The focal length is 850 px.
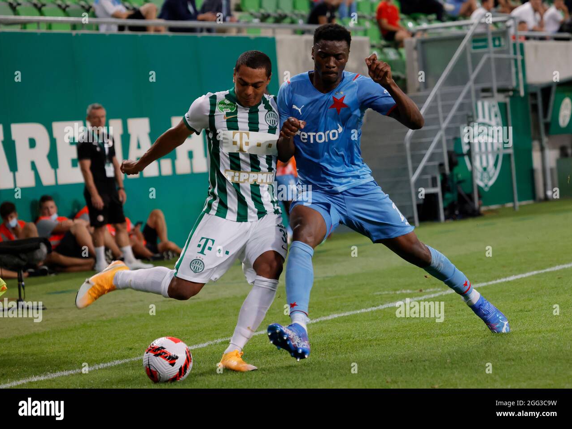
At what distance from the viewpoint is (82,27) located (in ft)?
47.3

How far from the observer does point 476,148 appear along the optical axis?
18.8 metres

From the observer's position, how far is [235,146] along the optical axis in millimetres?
5602

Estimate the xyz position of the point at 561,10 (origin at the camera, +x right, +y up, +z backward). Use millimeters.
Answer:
(8116, 5985, -25032)

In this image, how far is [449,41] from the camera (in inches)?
768

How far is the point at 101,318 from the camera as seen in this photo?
27.9 ft

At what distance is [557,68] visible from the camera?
22174mm

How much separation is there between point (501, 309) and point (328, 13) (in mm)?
11467

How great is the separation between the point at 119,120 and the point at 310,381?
9.76 metres

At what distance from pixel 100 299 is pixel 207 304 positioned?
1812 millimetres

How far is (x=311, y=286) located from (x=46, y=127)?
29.0 feet

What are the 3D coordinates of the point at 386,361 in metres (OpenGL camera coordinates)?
(0.63, -0.93, -5.40)

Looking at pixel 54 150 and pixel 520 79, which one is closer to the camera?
pixel 54 150

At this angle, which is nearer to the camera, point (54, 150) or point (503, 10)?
point (54, 150)

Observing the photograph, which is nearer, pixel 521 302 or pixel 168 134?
pixel 168 134

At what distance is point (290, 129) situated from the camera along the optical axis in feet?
17.1

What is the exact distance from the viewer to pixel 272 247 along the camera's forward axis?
5.49 meters

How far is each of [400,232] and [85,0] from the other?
1179 cm

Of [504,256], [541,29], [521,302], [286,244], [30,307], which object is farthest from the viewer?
[541,29]

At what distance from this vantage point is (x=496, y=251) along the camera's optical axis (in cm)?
1150

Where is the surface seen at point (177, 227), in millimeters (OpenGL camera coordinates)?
(-1852, -218, -14527)

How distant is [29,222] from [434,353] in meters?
8.50

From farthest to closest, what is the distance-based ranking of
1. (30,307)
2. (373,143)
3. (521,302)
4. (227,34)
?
(373,143) → (227,34) → (30,307) → (521,302)
